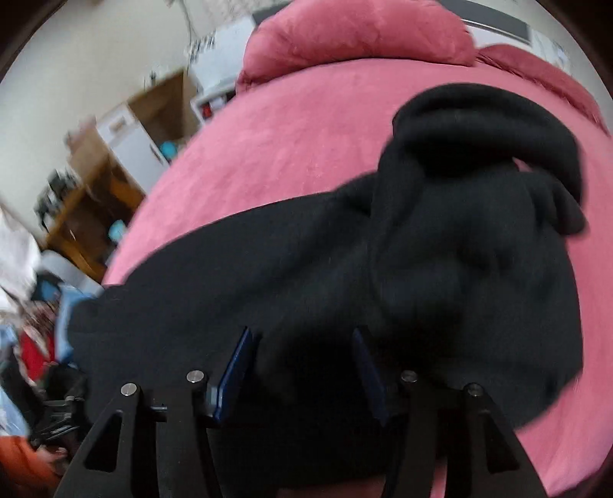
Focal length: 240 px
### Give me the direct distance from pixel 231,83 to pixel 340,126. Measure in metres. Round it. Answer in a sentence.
A straight line from pixel 231,83 to pixel 340,126 would be 1.25 m long.

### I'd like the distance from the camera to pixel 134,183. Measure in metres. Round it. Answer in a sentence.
The camera sees pixel 134,183 at a depth of 1.04 m.

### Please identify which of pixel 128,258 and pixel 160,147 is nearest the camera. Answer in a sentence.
Between pixel 128,258 and pixel 160,147, the one closer to the camera is pixel 128,258.

